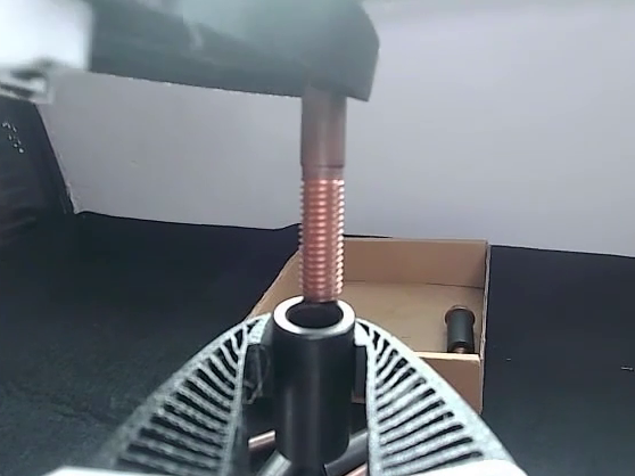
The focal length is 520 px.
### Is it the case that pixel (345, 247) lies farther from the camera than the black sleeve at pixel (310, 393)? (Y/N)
Y

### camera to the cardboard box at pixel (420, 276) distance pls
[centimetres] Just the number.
43.5

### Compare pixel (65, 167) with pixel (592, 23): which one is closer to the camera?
pixel (592, 23)

